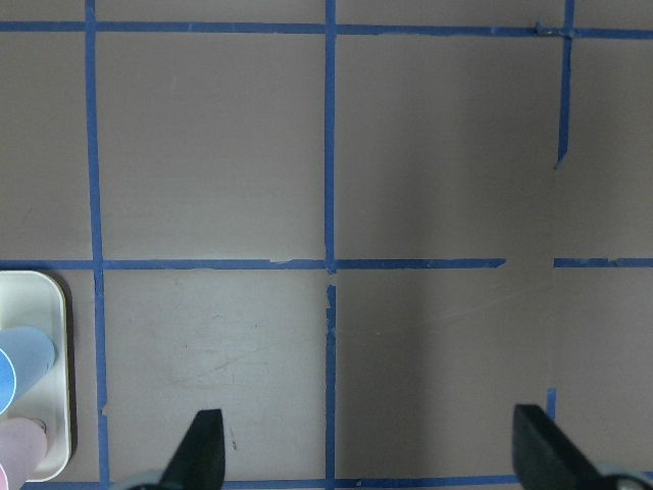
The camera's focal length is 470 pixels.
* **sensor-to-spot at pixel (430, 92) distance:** 48.5 centimeters
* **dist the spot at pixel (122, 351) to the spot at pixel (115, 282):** 7.3 centimeters
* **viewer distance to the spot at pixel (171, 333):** 49.5 centimeters
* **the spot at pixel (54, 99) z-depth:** 47.4 centimeters
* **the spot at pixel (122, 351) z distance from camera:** 49.5 centimeters
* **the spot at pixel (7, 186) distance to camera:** 47.9 centimeters
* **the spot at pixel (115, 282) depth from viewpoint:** 49.0 centimeters
